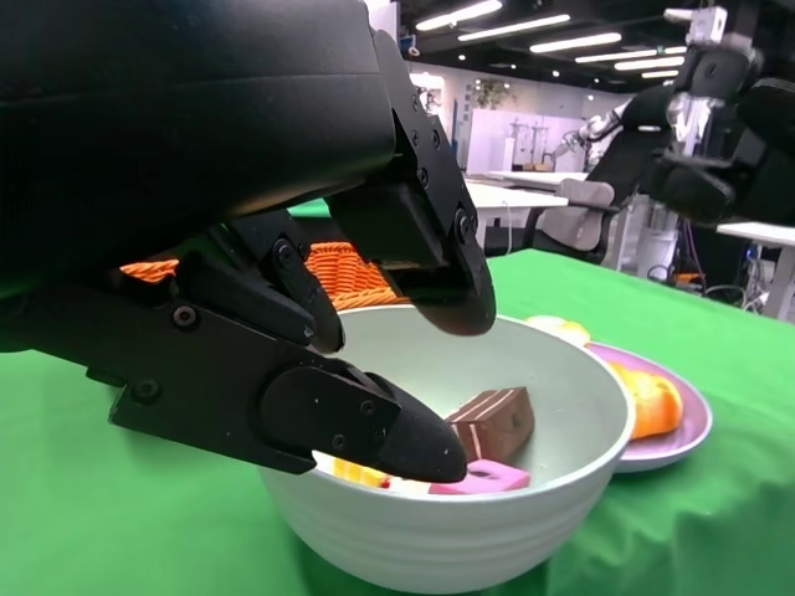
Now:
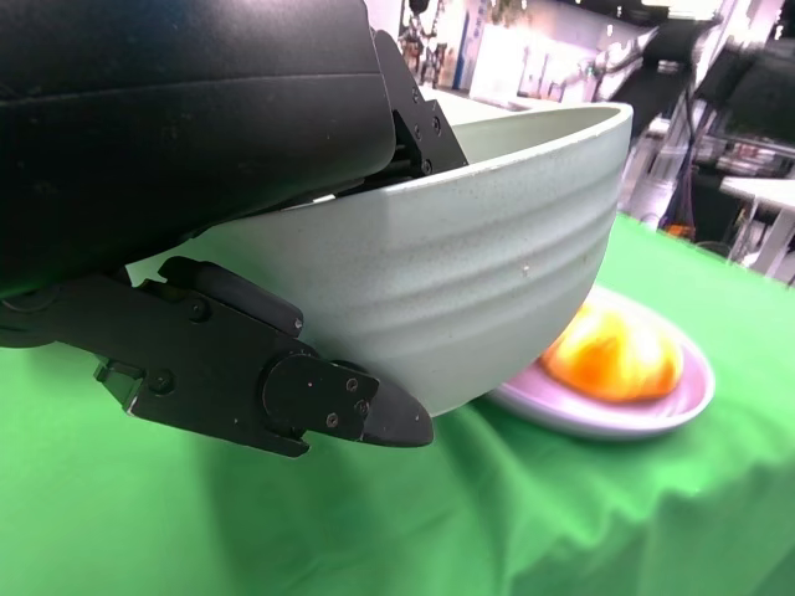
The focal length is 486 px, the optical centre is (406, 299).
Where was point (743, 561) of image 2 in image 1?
[758, 569]
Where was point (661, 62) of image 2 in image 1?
[640, 128]
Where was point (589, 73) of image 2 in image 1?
[575, 145]
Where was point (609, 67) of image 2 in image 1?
[593, 137]
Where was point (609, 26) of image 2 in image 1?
[589, 97]
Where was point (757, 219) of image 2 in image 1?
[764, 258]
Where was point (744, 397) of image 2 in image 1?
[748, 427]
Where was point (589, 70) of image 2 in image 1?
[575, 142]
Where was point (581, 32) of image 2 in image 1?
[564, 106]
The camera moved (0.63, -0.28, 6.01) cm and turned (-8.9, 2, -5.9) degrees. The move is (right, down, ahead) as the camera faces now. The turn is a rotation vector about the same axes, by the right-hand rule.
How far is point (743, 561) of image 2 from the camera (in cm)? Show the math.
In image 1: (758, 569)
Lens distortion: small
With the camera's turn undone = (758, 569) rotated by (8.9, -2, 5.9) degrees = (686, 503)
Shift in y = 503 - 561 = -58 px
Pixels from centre = 503 - 299 = 204 px
Depth = (focal length × move down - pixels from centre × move ahead) / shift = (486 × (-0.28) - 204 × 6.01) / (-58) = (-136.08 - 1226.04) / (-58) = -1362.12 / (-58) = 23.5 cm
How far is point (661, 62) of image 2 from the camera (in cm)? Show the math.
In image 1: (640, 128)
Lens distortion: small
With the camera's turn undone = (640, 128) rotated by (8.9, -2, 5.9) degrees = (655, 68)
Shift in x = 655 - 661 = -6 px, too small to triangulate
Depth ≈ 196.6 cm
